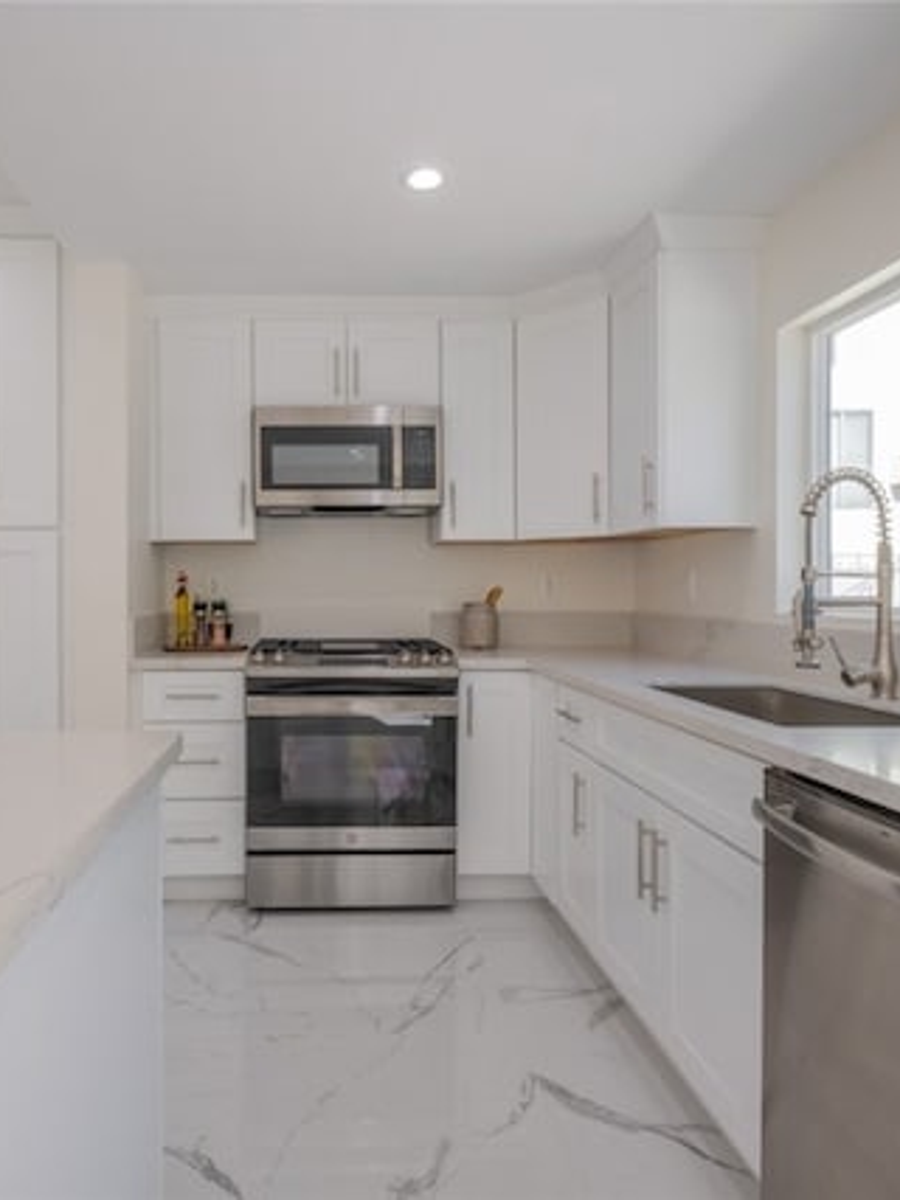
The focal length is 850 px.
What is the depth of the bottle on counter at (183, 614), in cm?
346.7
